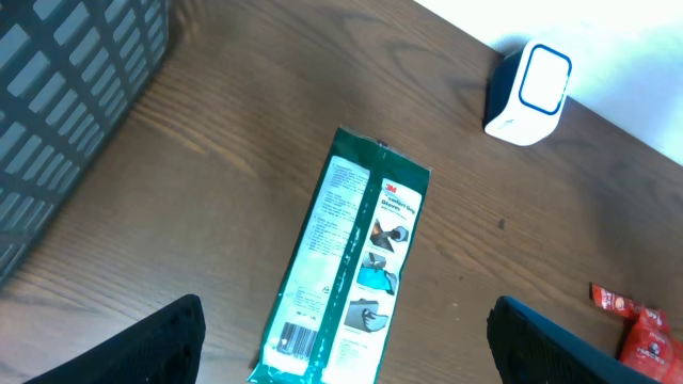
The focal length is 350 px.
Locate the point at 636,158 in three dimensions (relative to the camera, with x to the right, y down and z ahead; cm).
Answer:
(53.1, -6.2, 62.2)

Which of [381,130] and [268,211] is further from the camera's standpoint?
[381,130]

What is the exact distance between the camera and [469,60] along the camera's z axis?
0.538 m

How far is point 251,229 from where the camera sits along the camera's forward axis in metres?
0.381

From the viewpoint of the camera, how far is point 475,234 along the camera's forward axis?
1.559 ft

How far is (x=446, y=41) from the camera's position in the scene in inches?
20.91

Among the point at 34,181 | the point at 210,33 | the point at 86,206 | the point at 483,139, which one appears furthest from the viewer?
the point at 483,139

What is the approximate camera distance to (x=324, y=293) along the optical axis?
37.9cm

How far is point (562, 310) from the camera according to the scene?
0.497m

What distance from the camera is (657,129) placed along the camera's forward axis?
0.605 metres

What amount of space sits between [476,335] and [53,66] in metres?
0.489

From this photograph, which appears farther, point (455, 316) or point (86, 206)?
point (455, 316)

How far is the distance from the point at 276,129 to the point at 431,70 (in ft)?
0.828

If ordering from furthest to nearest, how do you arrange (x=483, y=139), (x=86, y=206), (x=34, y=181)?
(x=483, y=139)
(x=86, y=206)
(x=34, y=181)

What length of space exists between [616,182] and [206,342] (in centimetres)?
67.6

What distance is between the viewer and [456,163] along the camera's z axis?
19.25 inches

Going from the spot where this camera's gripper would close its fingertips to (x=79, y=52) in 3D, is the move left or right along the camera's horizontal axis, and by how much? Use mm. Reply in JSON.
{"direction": "left", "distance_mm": 159}

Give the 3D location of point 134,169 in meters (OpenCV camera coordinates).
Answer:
(-0.216, -0.024, 0.356)

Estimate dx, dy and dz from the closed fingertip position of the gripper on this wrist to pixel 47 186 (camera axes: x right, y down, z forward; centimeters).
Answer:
(-22.0, -3.8, 16.1)

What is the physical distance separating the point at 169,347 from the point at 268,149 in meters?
0.341

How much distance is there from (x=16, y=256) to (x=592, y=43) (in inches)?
28.21

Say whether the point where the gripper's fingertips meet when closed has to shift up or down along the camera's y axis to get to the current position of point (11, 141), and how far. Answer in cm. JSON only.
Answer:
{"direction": "up", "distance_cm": 6.2}

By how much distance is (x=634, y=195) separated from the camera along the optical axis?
0.599 meters

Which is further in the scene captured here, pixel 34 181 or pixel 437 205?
pixel 437 205

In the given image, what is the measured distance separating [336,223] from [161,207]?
7.35 inches

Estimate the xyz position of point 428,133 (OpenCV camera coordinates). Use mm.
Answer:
(118, -82, 484)

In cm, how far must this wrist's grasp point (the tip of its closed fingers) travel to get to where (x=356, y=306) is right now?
30.6
